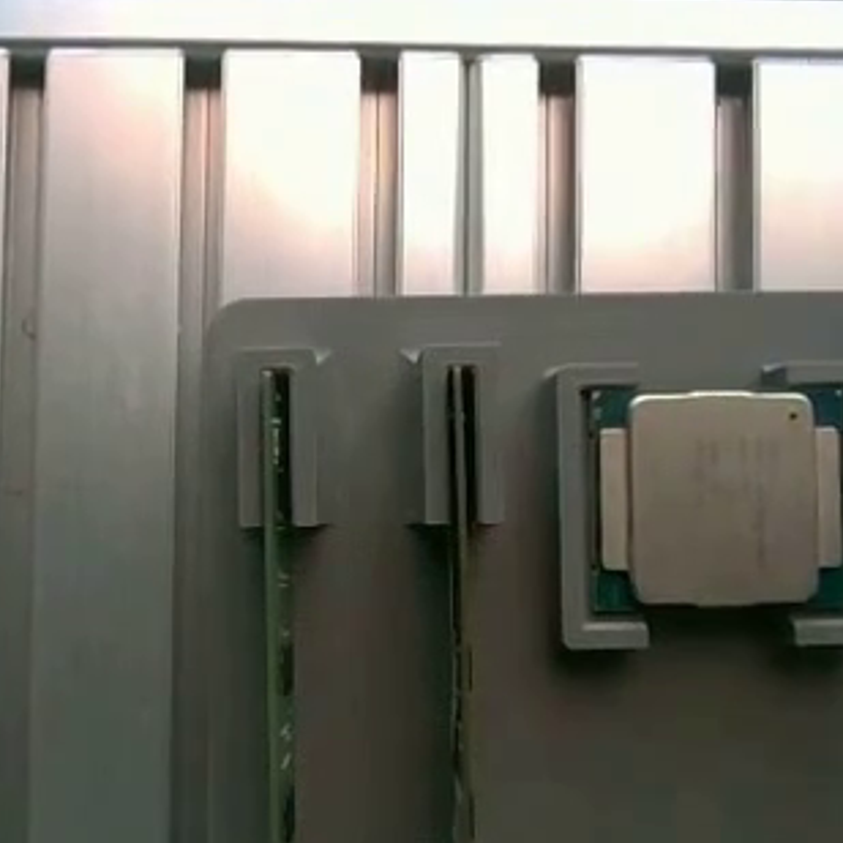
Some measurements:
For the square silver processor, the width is 38 mm.
